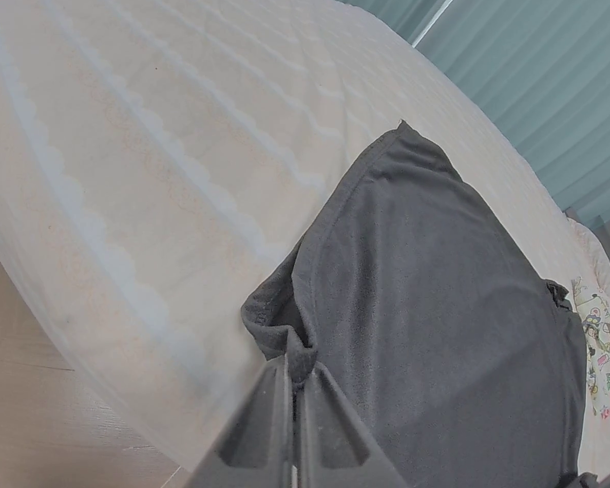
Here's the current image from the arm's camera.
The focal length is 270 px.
Depth to the point at column 51, row 250, please.
Somewhere near 112 millimetres.

Which is further into the scene, the point at column 95, row 17 or the point at column 523, row 267?
The point at column 523, row 267 is further away.

is the point at column 282, row 275 further away than 300 millimetres from cam
Write 1 for yes and 0 for no.
0

Find the depth of the point at column 435, row 44.
I'd estimate 1189 millimetres.

In the actual world, the point at column 282, row 275 is how far from the point at column 198, row 89?
roughly 189 millimetres

So how far away from us is the point at column 198, row 89 in this picture?
Close to 211 millimetres.

How far does the point at column 227, row 320 lie from the point of view of this shot?
141 millimetres.

